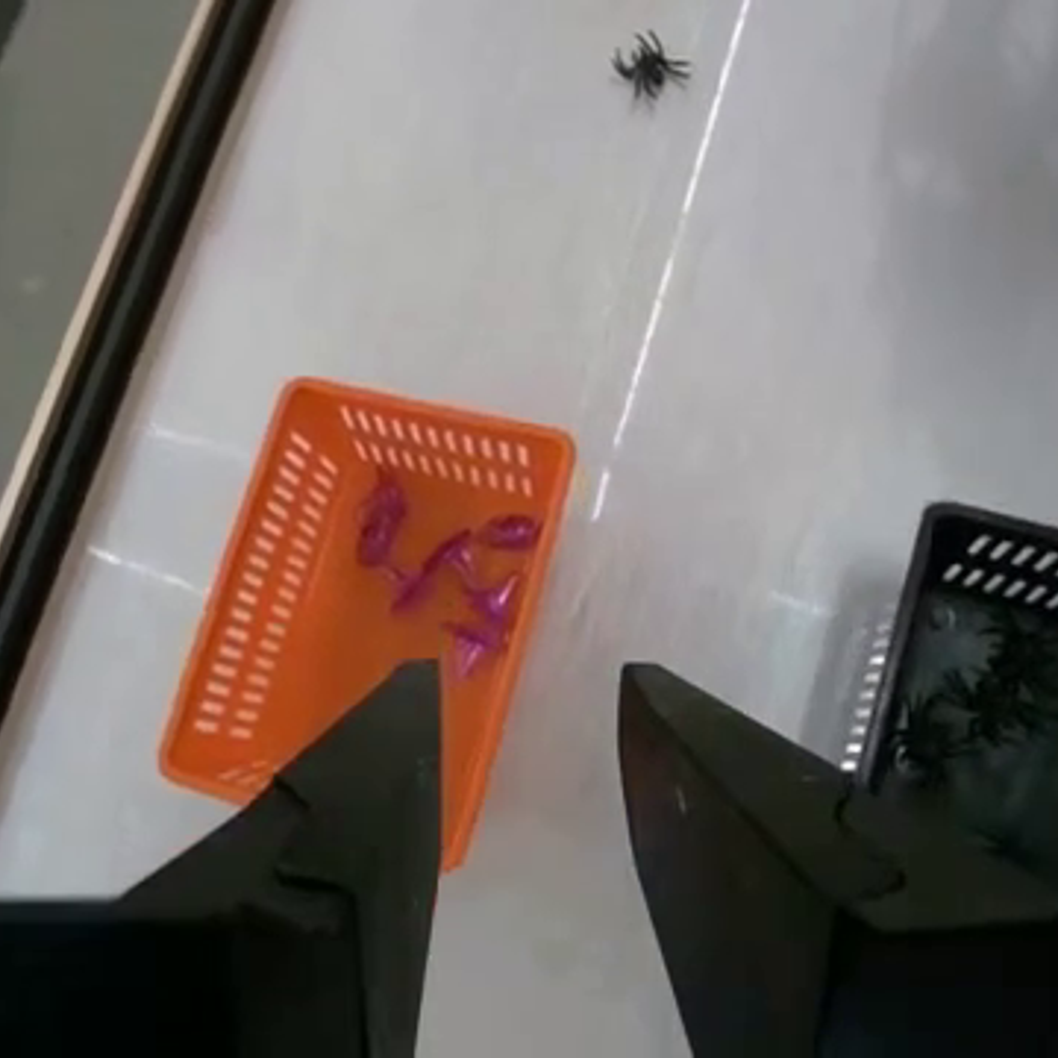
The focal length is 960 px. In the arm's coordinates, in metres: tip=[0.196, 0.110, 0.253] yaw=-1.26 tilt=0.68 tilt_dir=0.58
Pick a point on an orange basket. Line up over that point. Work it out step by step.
Orange basket: at (304, 636)
Where the gripper would land: (625, 792)
Error right in the image ≈ -0.125 m
Error up in the image ≈ 0.062 m
Image right, in the arm's axes = (cos(yaw), sin(yaw)) = (cos(-1.26), sin(-1.26)) = (0.306, -0.952)
Image up, in the arm's axes = (-sin(yaw), cos(yaw)) = (0.952, 0.306)
Move = error right × image right + error up × image up = -0.125 × (0.306, -0.952) + 0.062 × (0.952, 0.306) = (0.021, 0.138) m
New position = tip + move = (0.196, 0.110) + (0.021, 0.138) = (0.217, 0.248) m
Length of the move = √(0.021² + 0.138²) = 0.140 m
Lined up before the move (within 0.02 m)? 0.140 ≥ 0.02, so no
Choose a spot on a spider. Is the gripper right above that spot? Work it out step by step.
Spider: at (645, 69)
Where the gripper would land: (625, 792)
Error right in the image ≈ 0.026 m
Error up in the image ≈ 0.313 m
Image right, in the arm's axes = (cos(yaw), sin(yaw)) = (cos(-1.26), sin(-1.26)) = (0.306, -0.952)
Image up, in the arm's axes = (-sin(yaw), cos(yaw)) = (0.952, 0.306)
Move = error right × image right + error up × image up = 0.026 × (0.306, -0.952) + 0.313 × (0.952, 0.306) = (0.306, 0.071) m
New position = tip + move = (0.196, 0.110) + (0.306, 0.071) = (0.502, 0.181) m
Length of the move = √(0.306² + 0.071²) = 0.314 m
Lined up (within 0.02 m)? 0.314 ≥ 0.02, so no
